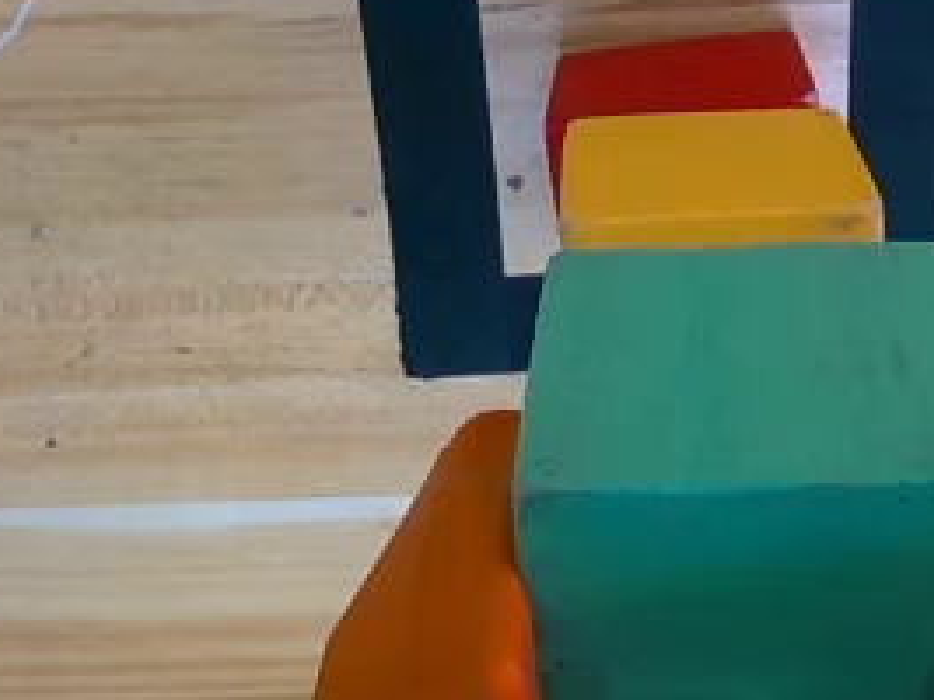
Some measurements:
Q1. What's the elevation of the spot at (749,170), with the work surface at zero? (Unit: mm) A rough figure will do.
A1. 69 mm

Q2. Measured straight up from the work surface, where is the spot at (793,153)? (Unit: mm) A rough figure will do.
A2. 64 mm

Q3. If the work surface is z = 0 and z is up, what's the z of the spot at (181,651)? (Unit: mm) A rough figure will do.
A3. 0 mm

